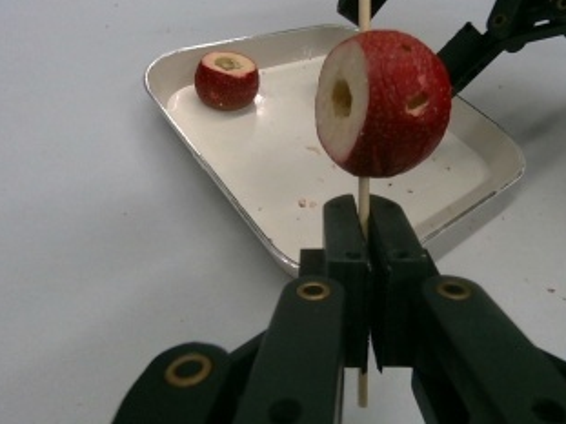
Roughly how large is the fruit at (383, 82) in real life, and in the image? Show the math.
Actual size ≈ 2.9 cm
Edge pixels: (383, 30), (383, 177)
Apparent size = 177 − 30 = 147 px
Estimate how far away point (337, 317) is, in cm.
6.1
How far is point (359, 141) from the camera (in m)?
0.077
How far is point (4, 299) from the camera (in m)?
0.120
